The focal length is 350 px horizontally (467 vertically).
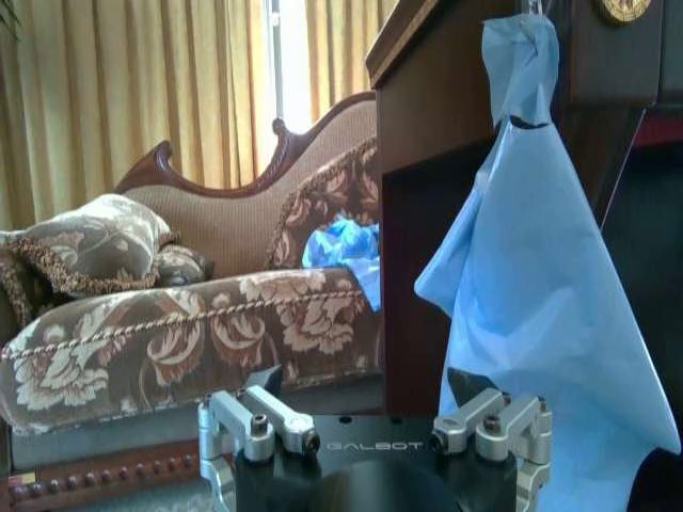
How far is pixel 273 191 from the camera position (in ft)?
5.959

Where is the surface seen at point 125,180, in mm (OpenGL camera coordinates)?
(-1066, 297, -1677)

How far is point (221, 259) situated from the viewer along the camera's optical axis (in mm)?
1652

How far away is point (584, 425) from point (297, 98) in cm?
234.3

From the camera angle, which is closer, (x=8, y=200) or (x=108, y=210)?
(x=108, y=210)

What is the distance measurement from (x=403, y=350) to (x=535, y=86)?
0.429 m

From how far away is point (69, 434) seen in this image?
0.880 metres

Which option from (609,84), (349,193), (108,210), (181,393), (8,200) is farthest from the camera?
(8,200)

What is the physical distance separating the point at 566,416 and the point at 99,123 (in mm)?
2619

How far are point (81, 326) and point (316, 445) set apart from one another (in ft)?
3.039

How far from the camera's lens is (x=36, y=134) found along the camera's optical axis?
2.027 m

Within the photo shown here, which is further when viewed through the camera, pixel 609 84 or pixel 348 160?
pixel 348 160

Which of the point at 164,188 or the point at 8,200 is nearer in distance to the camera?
the point at 164,188

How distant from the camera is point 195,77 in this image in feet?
7.284

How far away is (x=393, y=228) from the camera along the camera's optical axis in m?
0.625

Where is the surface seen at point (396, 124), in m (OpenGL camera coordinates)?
(0.084, 0.167, -0.559)

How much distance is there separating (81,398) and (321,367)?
1.868 ft

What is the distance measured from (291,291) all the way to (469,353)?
2.267 feet

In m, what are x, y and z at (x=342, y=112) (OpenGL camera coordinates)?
(-0.013, 0.630, -1.942)

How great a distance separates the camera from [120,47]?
83.84 inches

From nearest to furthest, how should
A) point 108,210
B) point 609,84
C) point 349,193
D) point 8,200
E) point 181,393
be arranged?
point 609,84 < point 181,393 < point 108,210 < point 349,193 < point 8,200

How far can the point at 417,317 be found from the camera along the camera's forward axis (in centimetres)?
59.7

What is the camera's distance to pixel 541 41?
25.1 centimetres
